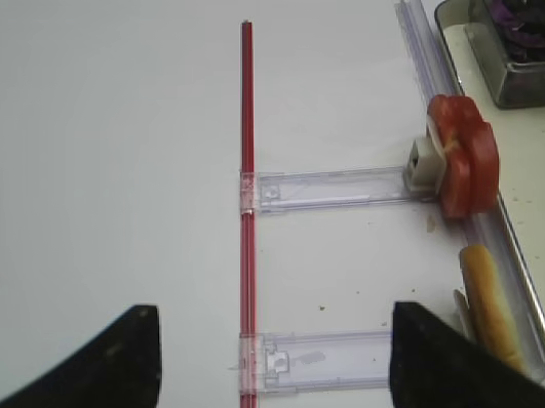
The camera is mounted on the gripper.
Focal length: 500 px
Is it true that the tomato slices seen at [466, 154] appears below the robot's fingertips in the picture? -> No.
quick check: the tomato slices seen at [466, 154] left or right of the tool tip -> Right.
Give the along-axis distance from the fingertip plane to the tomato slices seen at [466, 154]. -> 182 mm.
